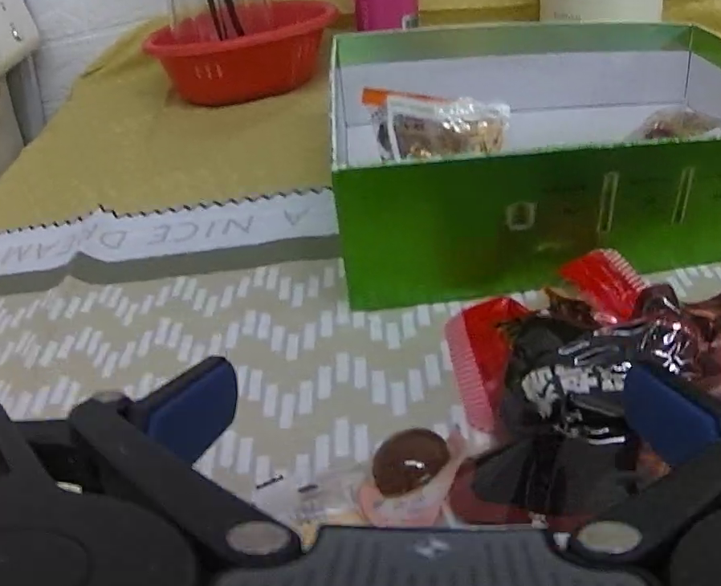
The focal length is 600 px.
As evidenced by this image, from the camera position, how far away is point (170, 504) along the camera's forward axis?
0.072m

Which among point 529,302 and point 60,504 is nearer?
point 60,504

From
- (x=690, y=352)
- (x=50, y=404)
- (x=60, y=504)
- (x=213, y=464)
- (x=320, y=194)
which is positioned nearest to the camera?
(x=60, y=504)

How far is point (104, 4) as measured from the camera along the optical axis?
0.574 m

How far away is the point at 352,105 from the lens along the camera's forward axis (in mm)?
406

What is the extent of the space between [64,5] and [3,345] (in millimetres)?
493

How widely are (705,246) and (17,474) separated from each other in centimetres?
27.6

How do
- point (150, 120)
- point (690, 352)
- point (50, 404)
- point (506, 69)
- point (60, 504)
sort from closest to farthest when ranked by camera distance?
1. point (60, 504)
2. point (690, 352)
3. point (50, 404)
4. point (506, 69)
5. point (150, 120)

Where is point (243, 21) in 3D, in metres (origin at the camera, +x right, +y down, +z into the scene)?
(-0.111, -0.240, 0.494)

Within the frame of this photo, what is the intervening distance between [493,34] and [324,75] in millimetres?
197

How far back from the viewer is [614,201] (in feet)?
0.750

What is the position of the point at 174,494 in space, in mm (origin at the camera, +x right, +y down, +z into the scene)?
(-25, 27, 74)

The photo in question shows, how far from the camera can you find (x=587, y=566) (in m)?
0.058

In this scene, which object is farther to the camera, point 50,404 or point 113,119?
point 113,119

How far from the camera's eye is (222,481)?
7.71 inches

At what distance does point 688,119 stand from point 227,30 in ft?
1.286

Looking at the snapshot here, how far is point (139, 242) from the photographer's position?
32.3 centimetres

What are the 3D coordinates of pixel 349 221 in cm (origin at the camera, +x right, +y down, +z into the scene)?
(-0.4, -2.8, 23.0)

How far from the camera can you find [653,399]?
11.4cm

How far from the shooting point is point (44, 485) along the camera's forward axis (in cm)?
7.0

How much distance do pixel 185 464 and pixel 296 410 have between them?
0.139 meters

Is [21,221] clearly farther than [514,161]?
Yes

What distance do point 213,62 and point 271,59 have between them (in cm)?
4.8
